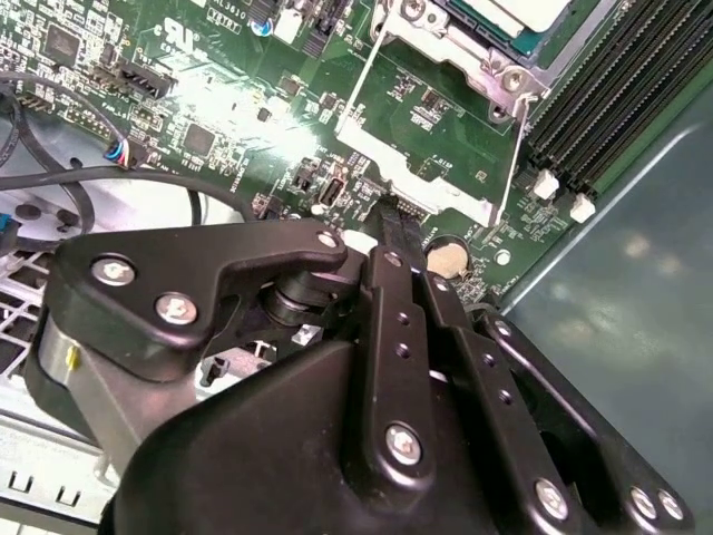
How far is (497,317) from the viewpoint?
12.5 cm

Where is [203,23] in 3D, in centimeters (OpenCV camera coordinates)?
(-5.6, -8.9, 16.2)

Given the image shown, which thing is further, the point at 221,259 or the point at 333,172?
the point at 333,172

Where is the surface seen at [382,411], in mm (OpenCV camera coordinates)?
(4, 22, 66)

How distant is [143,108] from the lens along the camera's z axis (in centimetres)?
17.9

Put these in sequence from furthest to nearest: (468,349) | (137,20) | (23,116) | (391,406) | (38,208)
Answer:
1. (38,208)
2. (23,116)
3. (137,20)
4. (468,349)
5. (391,406)

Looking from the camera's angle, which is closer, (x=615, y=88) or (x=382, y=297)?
(x=382, y=297)

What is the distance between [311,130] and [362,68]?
0.032 m

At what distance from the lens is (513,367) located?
110 mm

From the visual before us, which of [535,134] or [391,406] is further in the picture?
[535,134]

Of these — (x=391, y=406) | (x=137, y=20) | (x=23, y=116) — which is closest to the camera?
(x=391, y=406)

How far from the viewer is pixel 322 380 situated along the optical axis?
7.7 centimetres

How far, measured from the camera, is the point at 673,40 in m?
0.161

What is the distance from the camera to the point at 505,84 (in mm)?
167

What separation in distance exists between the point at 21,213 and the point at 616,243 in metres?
0.273

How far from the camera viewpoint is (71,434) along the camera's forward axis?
0.540ft

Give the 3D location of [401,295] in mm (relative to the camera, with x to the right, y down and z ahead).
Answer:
(11, 7, 105)

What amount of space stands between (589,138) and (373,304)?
0.455 feet

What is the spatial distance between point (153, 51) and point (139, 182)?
0.213 ft

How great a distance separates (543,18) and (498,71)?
22mm

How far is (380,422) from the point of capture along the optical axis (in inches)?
2.53

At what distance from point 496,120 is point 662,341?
0.112m

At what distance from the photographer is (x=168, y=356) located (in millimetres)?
66
